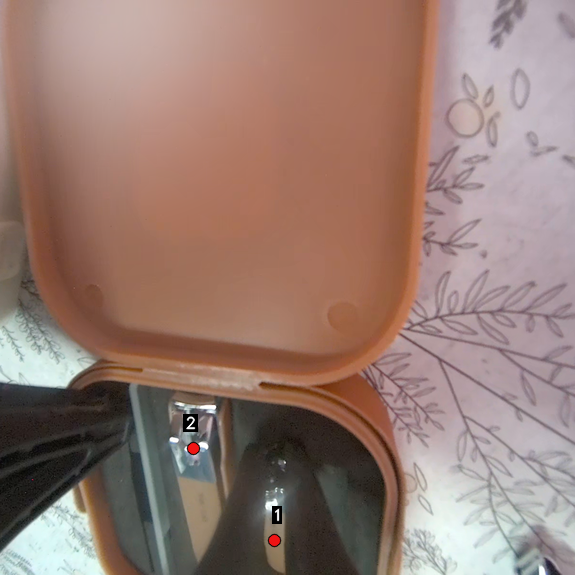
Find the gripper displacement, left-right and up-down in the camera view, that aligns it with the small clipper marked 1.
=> 0.000 m to the left, 0.034 m down
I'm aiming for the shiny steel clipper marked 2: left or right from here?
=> Left
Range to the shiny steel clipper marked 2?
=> 0.096 m
